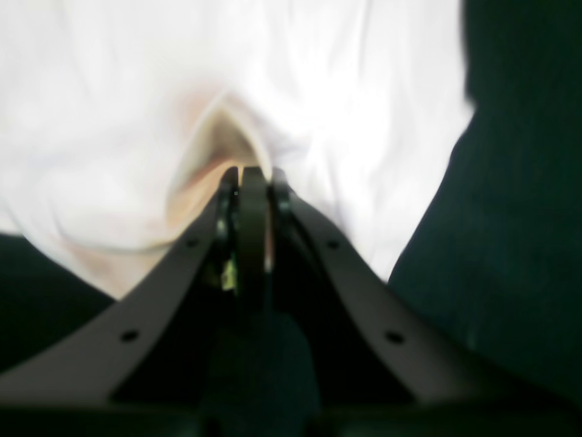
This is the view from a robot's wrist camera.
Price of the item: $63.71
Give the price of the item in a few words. $63.71
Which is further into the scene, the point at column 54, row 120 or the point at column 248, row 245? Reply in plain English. That would be the point at column 54, row 120.
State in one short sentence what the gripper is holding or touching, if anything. The gripper is touching a white, fabric-like item.
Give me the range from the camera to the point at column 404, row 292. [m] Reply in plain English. Close to 0.197 metres.
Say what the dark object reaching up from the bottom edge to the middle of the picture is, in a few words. A black gripper
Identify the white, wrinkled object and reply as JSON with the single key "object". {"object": "white cloth"}
